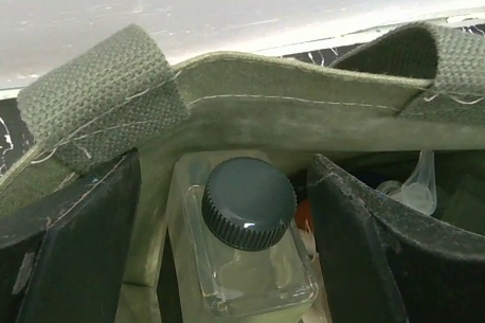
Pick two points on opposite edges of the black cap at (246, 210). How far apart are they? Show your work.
Actual size ≈ 3.5 cm
Edge pixels: (234, 247), (263, 161)
Apparent size = √((263 - 234)² + (247 - 161)²) = 91 px
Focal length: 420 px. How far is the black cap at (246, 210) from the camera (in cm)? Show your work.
Depth = focal length · actual size / apparent size = 420 · 3.5 / 91 = 16.2 cm
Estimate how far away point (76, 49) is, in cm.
36.3
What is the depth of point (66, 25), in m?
0.333
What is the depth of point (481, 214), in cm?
23.4
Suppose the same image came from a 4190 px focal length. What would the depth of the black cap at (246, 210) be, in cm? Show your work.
Depth = focal length · actual size / apparent size = 4190 · 3.5 / 91 = 161.2 cm
